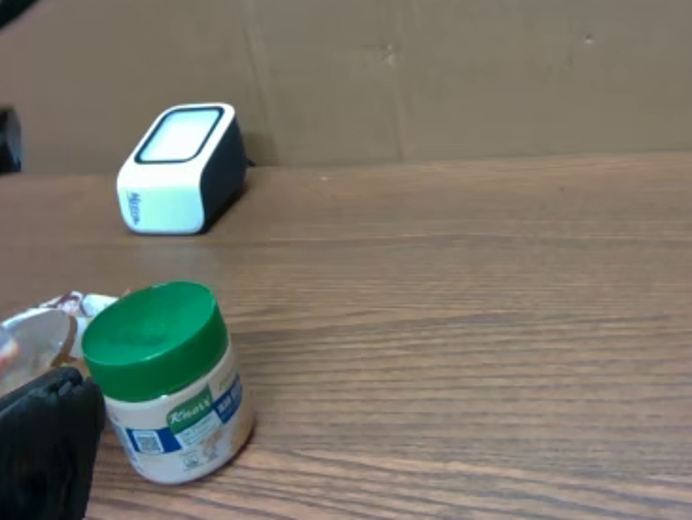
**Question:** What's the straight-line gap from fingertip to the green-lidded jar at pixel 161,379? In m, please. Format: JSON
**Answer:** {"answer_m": 0.232}

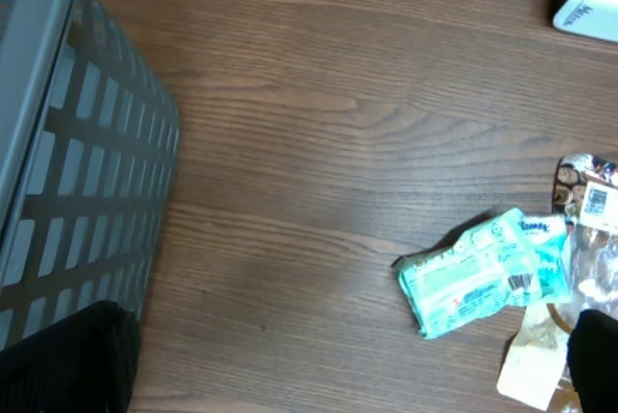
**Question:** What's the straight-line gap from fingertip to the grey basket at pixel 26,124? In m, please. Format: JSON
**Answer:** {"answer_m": 0.124}

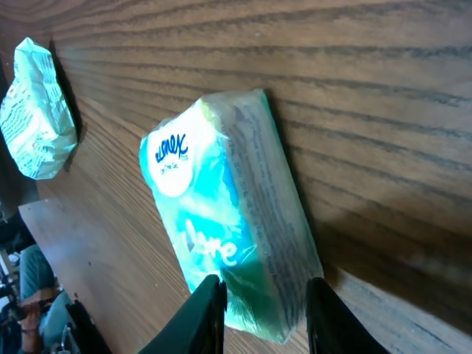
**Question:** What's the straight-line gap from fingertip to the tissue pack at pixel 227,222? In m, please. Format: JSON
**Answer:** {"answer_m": 0.025}

